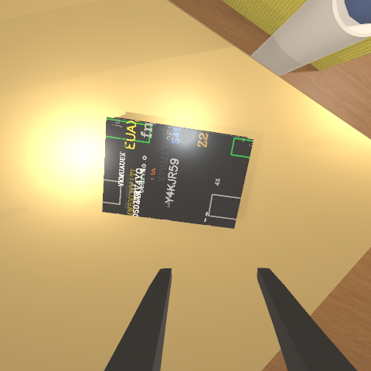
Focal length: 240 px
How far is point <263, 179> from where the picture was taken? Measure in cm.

35.6 cm.

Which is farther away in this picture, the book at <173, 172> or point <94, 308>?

Point <94, 308>.

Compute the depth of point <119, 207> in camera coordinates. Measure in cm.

33.5 cm.

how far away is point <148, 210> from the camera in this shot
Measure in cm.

33.6 cm.

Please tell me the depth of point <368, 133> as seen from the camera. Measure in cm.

103.1 cm.

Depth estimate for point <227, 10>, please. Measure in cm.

90.8 cm.

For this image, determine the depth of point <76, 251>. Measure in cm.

39.5 cm.

